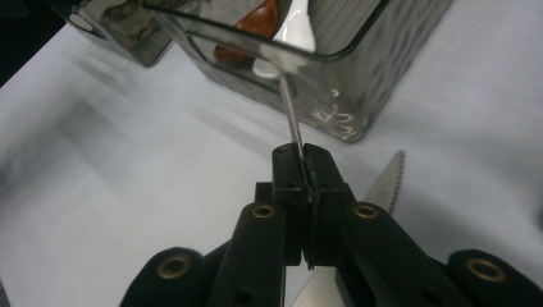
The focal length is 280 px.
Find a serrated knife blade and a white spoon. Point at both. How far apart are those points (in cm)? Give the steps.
Serrated knife blade: pixel (382, 196), depth ~ 15.0 cm
White spoon: pixel (295, 35), depth ~ 20.5 cm
Difference across the image ~ 11.8 cm
Depth difference = 20.5 - 15.0 = 5.5 cm
Total distance = sqrt(difference across the image**2 + depth difference**2) = sqrt(11.8**2 + 5.5**2) = 13.0 cm
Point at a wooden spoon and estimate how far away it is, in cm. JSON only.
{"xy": [256, 22], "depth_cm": 22.0}
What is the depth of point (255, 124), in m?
0.201
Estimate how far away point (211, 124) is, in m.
0.216
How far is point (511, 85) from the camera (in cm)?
15.0
